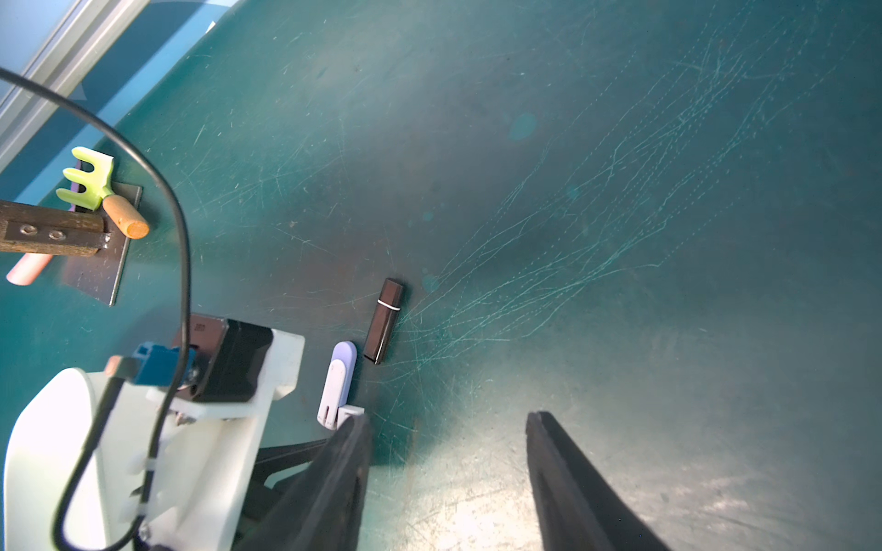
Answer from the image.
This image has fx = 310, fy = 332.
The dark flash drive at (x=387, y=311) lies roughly 5 inches from the fingertips.
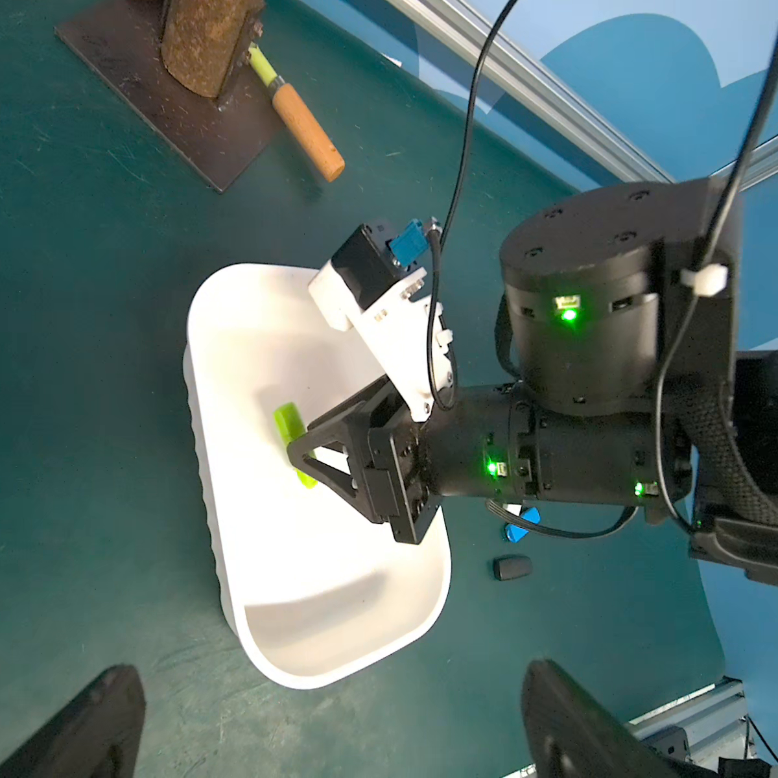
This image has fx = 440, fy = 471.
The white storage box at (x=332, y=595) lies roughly 9 inches from the fingertips.
